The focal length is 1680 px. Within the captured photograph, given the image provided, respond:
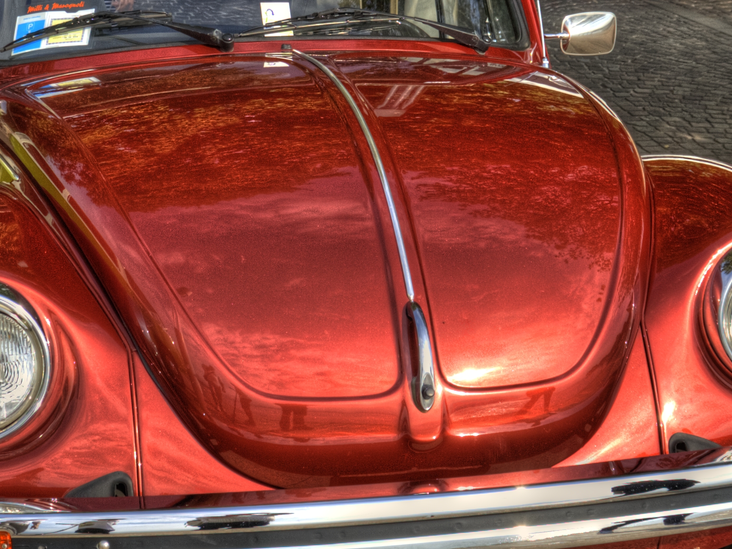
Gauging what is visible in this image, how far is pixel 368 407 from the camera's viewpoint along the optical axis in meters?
3.13

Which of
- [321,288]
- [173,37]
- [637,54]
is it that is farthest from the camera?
[637,54]

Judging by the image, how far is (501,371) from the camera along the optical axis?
3189mm

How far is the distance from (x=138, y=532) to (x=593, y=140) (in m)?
1.42

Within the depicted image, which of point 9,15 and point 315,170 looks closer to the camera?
point 315,170

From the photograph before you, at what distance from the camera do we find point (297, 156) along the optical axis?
3508 millimetres

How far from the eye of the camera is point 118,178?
3446 millimetres

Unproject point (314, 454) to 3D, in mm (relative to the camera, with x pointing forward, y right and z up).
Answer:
(3125, -96, -331)

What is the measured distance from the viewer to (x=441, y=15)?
4.58 m

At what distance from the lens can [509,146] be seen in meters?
3.65

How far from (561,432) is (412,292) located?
0.39m

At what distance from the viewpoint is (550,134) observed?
12.3ft

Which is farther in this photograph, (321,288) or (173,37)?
(173,37)

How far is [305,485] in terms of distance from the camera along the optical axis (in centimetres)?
315

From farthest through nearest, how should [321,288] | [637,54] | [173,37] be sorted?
1. [637,54]
2. [173,37]
3. [321,288]

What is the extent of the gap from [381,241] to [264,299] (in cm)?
26

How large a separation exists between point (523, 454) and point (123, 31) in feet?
5.64

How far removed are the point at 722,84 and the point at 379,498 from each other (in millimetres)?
8407

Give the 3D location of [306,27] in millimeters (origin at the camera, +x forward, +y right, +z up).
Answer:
(4334, -154, 642)

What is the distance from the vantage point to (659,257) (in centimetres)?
349

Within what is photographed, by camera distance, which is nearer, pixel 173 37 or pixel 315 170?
pixel 315 170

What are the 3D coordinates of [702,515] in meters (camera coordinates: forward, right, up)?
(3.17, 0.62, -0.45)

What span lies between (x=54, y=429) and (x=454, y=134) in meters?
1.12
